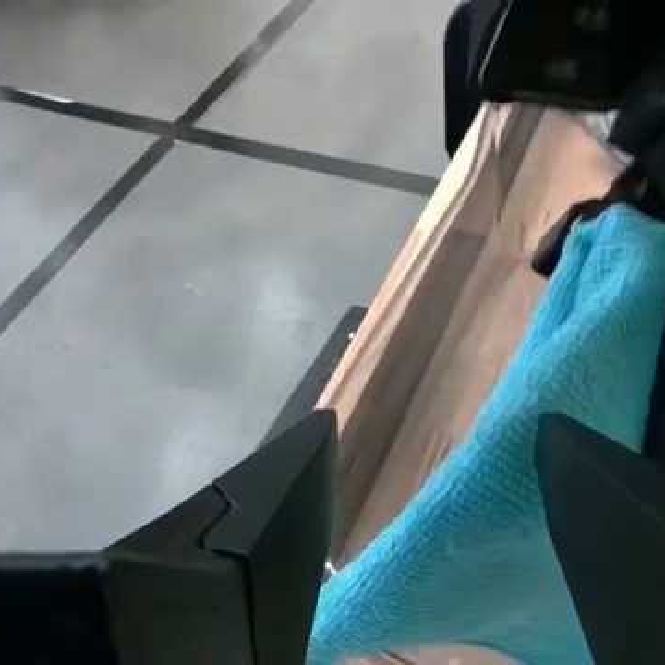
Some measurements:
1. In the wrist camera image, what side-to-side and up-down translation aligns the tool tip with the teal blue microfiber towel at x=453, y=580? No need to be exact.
0 centimeters to the right and 4 centimeters down
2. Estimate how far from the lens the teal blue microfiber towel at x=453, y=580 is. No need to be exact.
13 centimeters
